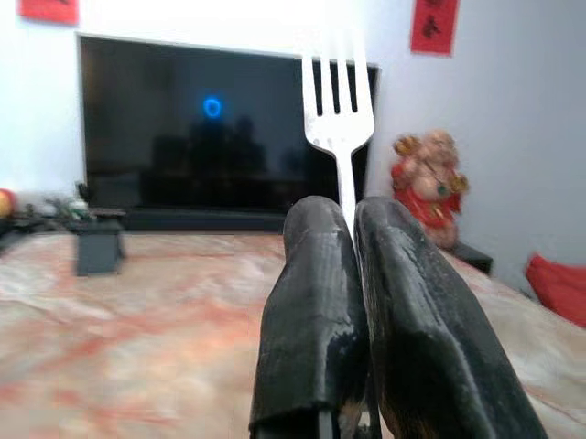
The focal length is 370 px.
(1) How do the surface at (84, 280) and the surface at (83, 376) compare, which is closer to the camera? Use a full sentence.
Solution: Of the surface at (84, 280) and the surface at (83, 376), the one in front from the camera's view is the surface at (83, 376).
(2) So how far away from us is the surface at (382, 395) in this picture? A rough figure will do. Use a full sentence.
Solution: In camera coordinates, the surface at (382, 395) has a depth of 67 millimeters.
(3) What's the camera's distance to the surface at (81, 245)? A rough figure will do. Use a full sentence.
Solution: From the look of it, the surface at (81, 245) is 582 millimeters from the camera.
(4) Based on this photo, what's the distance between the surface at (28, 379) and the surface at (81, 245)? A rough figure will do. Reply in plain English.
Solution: Straight-line distance, the surface at (28, 379) to the surface at (81, 245): 274 millimeters.
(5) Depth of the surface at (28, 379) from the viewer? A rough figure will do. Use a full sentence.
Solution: In this image, the depth of the surface at (28, 379) is roughly 346 millimeters.
